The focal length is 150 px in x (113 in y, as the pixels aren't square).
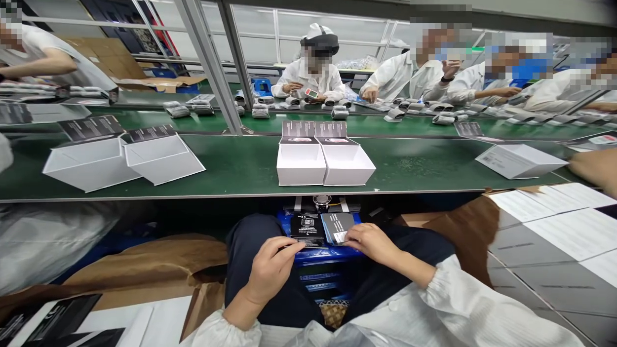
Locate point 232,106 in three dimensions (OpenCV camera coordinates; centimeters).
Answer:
(-25.0, -28.9, 50.2)

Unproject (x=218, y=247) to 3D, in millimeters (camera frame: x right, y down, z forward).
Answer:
(-299, 322, 518)

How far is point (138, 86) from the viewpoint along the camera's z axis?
2210 mm

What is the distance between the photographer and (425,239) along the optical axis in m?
0.442

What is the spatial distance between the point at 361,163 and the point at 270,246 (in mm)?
296

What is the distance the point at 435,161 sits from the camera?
1.778 ft

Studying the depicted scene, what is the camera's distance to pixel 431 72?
3.483ft

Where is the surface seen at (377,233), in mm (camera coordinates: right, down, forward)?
(160, 186, 359)

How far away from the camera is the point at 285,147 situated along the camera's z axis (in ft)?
1.360

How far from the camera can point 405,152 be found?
60.95 inches

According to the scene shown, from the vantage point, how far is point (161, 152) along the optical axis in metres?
0.403

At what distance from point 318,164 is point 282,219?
1.047ft

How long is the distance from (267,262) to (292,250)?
0.044m

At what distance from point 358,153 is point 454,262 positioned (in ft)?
1.384

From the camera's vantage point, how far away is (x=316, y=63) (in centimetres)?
108.1

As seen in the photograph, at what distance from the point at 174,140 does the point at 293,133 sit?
0.341 meters

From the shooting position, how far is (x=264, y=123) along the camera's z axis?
790 millimetres
